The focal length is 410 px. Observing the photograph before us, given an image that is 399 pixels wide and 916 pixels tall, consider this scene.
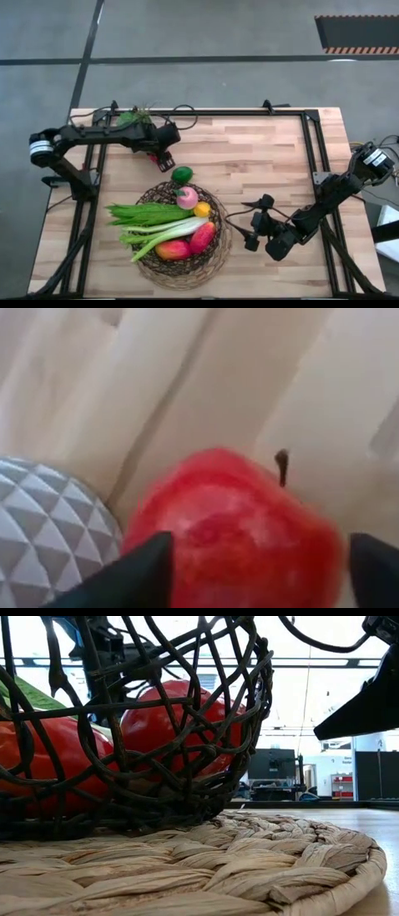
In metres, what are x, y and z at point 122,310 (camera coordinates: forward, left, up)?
(0.227, 0.040, 0.079)

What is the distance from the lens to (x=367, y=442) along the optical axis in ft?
0.633

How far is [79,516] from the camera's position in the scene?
0.578 feet

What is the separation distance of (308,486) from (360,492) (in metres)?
0.025

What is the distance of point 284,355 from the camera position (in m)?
0.205

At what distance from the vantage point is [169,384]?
0.716 ft

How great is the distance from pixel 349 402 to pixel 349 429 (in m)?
0.013

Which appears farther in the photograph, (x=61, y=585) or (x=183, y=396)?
(x=183, y=396)

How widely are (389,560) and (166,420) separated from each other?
151 mm

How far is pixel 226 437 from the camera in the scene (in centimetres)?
20.9

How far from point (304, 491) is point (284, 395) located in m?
0.048

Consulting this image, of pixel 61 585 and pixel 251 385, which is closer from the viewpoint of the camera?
pixel 61 585

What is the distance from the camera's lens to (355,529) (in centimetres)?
19.2

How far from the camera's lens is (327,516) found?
0.643ft

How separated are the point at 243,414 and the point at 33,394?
119 millimetres

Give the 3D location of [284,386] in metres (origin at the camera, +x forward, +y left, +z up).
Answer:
(0.204, -0.043, 0.035)

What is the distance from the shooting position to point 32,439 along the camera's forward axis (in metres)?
0.236

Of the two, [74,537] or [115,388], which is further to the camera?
[115,388]

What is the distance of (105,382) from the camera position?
0.746 feet

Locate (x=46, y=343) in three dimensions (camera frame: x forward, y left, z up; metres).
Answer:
(0.237, 0.084, 0.063)
